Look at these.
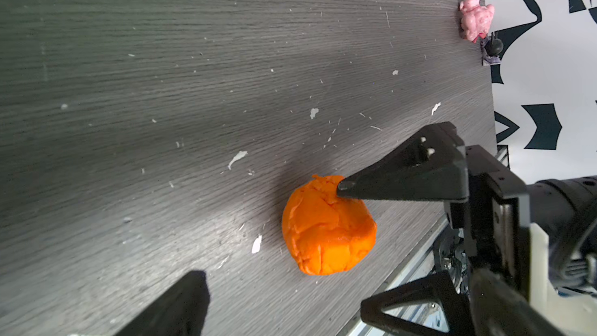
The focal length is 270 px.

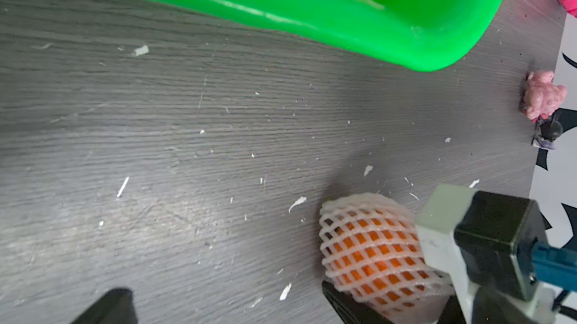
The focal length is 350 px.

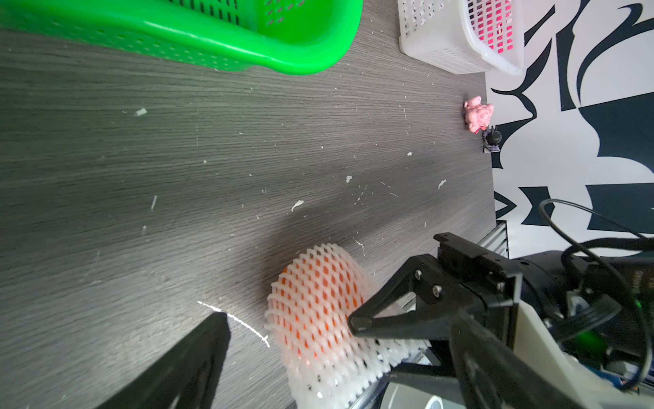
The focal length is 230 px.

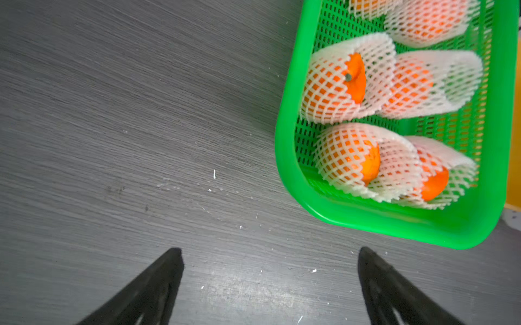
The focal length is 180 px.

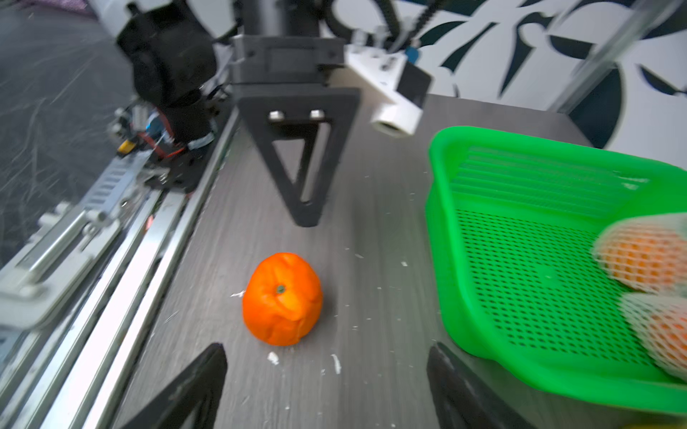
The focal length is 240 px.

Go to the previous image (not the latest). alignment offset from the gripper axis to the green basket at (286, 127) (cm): right by 1.6; up by 4.6
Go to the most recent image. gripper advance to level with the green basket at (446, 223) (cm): 12.7
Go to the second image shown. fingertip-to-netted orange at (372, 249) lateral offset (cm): right by 5.0
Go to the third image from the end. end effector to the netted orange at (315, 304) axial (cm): 5.2
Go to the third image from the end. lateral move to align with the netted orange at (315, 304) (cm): left by 1.3
